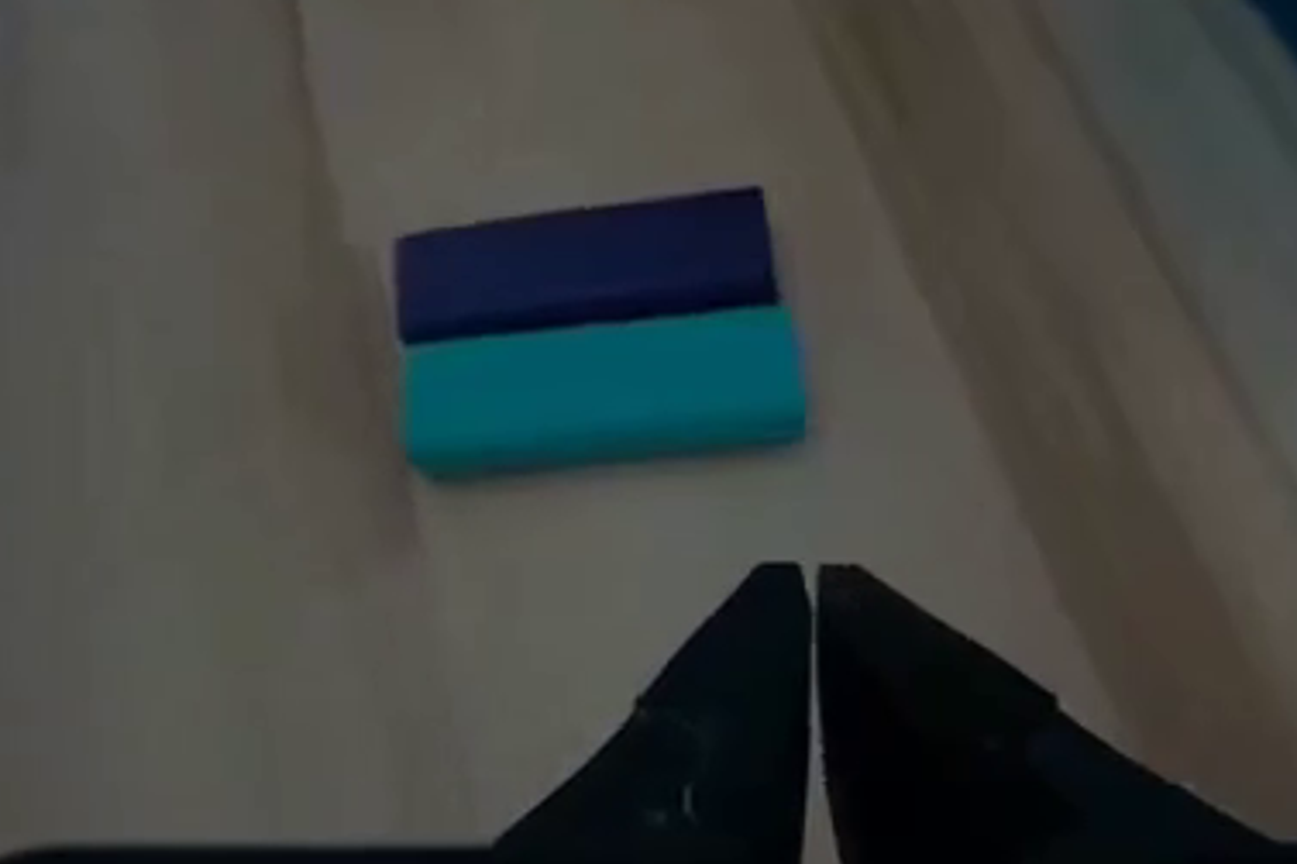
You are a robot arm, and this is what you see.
Would a ruler show the cyan block located at (593, 394) as wider than 1 cm? Return a boolean. true
What is the length of the cyan block located at (593, 394) at its widest or tallest, whichever is longer? Give it in cm. Reply in plain English. Looks like 7.6 cm.
Compute the real length of the dark purple rectangular bar. Give it in cm. Reply in plain English. close to 7.4 cm
what depth is the dark purple rectangular bar at
Give it in cm. Reply in plain English. The dark purple rectangular bar sits about 22.4 cm away.
Let me know the depth of the cyan block located at (593, 394). Give it in cm. Reply in plain English. 21.5 cm or so.
Measure the cyan block located at (593, 394) to the dark purple rectangular bar located at (638, 259), straight line. Give it in cm. Reply in plain English. Best guess: 3.0 cm.
